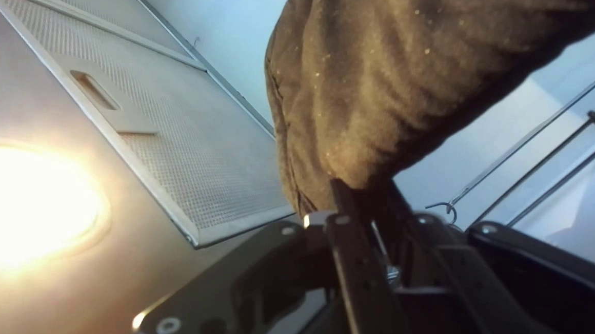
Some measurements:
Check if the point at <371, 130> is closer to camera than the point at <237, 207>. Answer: yes
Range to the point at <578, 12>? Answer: approx. 0.103 m
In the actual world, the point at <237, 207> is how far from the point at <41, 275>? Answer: approx. 0.147 m
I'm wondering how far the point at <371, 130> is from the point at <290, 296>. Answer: approx. 0.064 m
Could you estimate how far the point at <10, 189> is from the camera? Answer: approx. 0.144 m
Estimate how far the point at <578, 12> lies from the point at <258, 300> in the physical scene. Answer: approx. 0.117 m
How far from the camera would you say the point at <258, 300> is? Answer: approx. 0.103 m
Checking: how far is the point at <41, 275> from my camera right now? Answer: approx. 0.127 m
